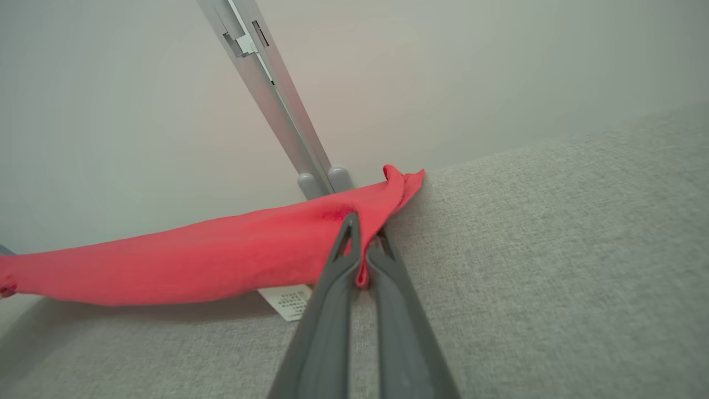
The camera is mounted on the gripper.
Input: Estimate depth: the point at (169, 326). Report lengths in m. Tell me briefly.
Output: The camera is separated from the point at (169, 326) by 0.176m.
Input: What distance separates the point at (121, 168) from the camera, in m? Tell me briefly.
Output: Measured from the camera, the point at (121, 168) is 0.568m away.
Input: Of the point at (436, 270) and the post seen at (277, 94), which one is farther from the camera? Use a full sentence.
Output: Of the post seen at (277, 94) and the point at (436, 270), the more remote from the camera is the post seen at (277, 94).
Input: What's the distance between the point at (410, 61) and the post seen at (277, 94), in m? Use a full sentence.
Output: Taking depth into account, the point at (410, 61) and the post seen at (277, 94) are 0.223m apart.
